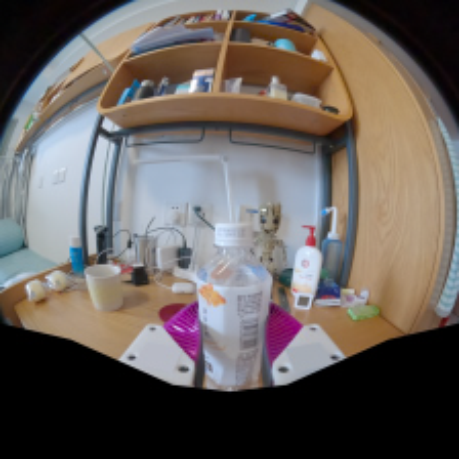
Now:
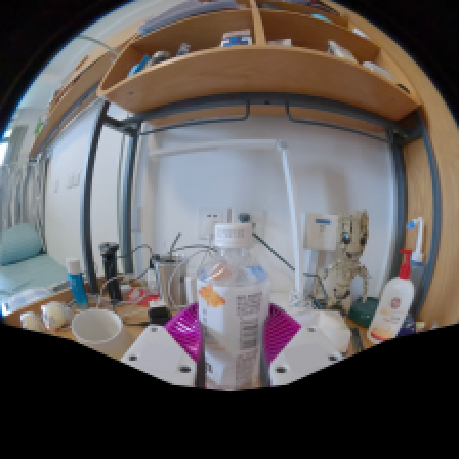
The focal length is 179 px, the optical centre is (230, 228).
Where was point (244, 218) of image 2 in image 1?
[197, 209]
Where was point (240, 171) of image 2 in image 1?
[196, 175]
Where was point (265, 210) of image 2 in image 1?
[212, 203]
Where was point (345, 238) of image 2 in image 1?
[262, 220]
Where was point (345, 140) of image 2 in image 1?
[277, 152]
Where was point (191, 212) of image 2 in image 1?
[160, 204]
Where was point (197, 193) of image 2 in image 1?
[164, 191]
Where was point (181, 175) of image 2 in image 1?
[153, 177]
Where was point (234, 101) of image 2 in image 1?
[194, 128]
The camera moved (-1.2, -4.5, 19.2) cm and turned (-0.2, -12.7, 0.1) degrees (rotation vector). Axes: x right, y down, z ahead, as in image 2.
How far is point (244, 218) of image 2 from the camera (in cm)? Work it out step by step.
Same point in image 1: (197, 209)
Lens distortion: small
Corrected for the turn = (197, 209) rotated by (0.2, 12.7, -0.1) degrees = (237, 209)
Parallax in y = 209 - 218 = -9 px, too small to triangulate
Estimated depth ≈ 44.5 cm
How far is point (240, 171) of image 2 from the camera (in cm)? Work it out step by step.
Same point in image 1: (196, 175)
Lens distortion: small
Corrected for the turn = (196, 175) rotated by (0.2, 12.7, -0.1) degrees = (236, 175)
Parallax in x = 236 - 240 = -4 px, too small to triangulate
Estimated depth ≈ 44.7 cm
